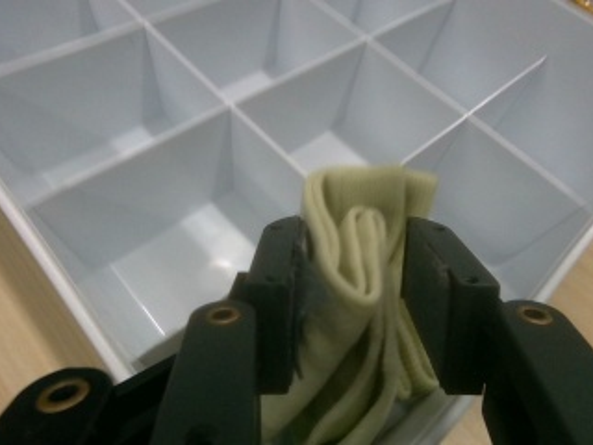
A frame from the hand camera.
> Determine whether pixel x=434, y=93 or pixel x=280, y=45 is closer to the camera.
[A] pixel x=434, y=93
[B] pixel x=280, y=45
A
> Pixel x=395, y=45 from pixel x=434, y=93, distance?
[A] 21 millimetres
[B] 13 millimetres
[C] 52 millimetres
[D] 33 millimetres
C
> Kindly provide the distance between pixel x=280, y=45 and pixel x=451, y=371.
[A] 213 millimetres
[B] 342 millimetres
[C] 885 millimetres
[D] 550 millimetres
A
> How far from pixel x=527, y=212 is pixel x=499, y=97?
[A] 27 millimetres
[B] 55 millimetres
B
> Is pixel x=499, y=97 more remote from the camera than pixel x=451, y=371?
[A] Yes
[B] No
A
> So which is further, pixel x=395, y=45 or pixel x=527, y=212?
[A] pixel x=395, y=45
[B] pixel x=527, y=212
A
